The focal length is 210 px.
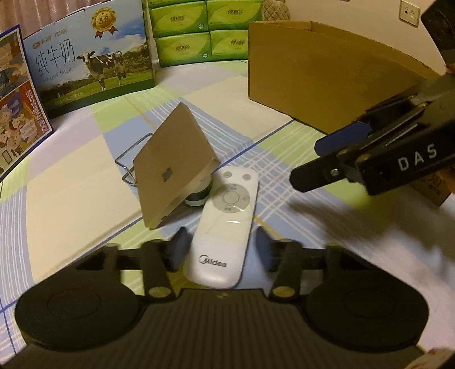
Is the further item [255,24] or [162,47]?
[162,47]

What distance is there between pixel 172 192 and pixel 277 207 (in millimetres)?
92

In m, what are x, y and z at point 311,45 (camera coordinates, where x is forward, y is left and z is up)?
(0.192, -0.102, 0.154)

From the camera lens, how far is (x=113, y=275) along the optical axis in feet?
0.216

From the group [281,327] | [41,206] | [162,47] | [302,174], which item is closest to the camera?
[281,327]

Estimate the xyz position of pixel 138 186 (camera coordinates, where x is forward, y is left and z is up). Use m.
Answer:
(0.195, 0.081, -0.006)

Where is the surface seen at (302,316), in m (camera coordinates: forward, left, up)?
(0.049, -0.023, -0.040)

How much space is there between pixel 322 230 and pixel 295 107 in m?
0.178

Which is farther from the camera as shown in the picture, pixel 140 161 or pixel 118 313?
pixel 140 161

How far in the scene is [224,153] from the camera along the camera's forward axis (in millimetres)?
234

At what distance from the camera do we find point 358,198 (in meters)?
0.184

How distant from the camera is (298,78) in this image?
0.769 ft

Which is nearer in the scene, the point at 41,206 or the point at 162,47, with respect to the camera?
the point at 41,206

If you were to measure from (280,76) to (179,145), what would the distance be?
17.7cm

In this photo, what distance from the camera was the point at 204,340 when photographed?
0.135ft

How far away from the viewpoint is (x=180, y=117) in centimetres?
18.6

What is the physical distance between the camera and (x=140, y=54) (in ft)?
1.034

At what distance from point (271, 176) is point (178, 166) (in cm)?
9.4

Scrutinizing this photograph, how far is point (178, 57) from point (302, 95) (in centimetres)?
34.2

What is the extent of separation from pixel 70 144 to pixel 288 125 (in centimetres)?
32.4

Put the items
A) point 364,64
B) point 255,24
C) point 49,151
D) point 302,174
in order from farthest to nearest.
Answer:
1. point 49,151
2. point 255,24
3. point 364,64
4. point 302,174

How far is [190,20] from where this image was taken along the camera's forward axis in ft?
1.239

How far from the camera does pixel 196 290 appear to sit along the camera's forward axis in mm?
62
